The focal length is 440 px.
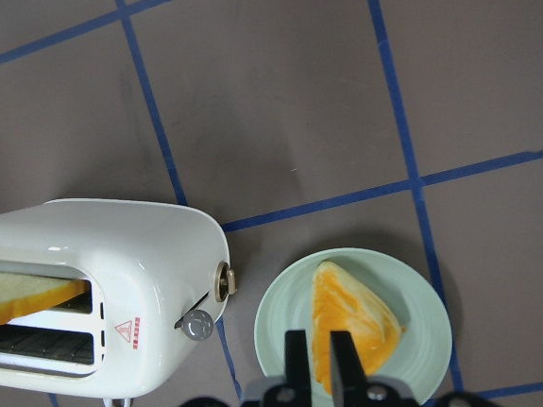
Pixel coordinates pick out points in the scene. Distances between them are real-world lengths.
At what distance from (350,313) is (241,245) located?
5.33 inches

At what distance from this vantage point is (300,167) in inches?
17.45

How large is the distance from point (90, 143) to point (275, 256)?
0.770 ft

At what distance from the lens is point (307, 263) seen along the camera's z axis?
44.8 centimetres

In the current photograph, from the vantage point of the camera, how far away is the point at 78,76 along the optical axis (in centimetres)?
46.7

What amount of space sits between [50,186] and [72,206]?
0.079 m

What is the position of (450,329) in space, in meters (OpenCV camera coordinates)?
(0.174, 0.122, 0.423)

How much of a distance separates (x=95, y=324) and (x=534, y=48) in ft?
1.422

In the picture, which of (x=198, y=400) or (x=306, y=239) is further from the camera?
(x=306, y=239)

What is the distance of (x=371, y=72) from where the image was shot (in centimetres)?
41.1

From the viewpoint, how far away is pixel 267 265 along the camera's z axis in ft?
1.548

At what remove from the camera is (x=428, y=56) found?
0.399 m

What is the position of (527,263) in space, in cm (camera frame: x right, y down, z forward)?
(24.9, 5.9, 42.1)

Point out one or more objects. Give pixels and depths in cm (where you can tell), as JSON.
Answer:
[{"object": "pale green plate", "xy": [279, 331]}, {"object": "bread wedge", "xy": [353, 321], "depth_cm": 41.7}, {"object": "small round grey button", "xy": [198, 324], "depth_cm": 33.4}]

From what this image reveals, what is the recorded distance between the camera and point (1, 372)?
0.351 m

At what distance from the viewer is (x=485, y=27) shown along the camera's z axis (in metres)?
0.385

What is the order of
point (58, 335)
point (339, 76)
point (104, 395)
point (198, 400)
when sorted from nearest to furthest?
1. point (198, 400)
2. point (104, 395)
3. point (58, 335)
4. point (339, 76)

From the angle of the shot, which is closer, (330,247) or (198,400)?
(198,400)
